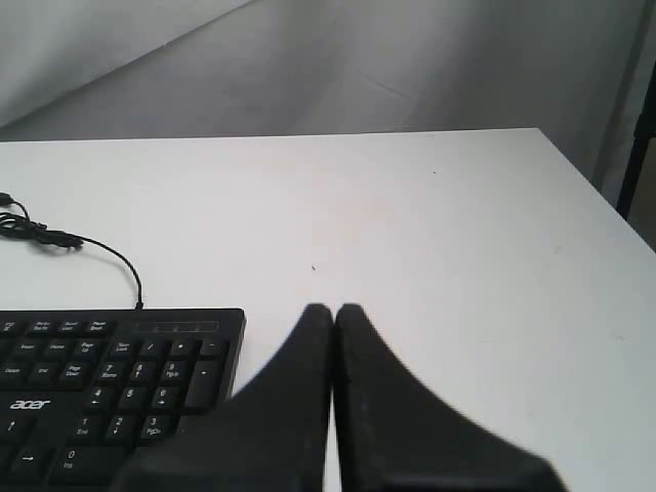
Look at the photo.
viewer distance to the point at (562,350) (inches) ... 14.2
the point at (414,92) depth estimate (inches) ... 34.8
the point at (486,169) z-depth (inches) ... 23.7
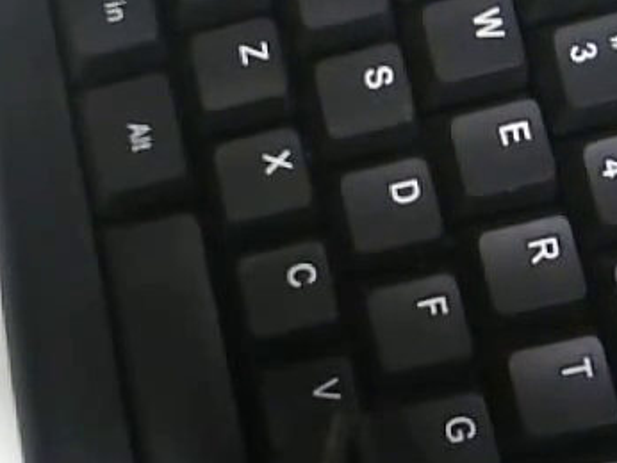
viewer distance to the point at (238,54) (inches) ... 5.8
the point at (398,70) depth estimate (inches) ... 5.6
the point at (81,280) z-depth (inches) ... 5.8
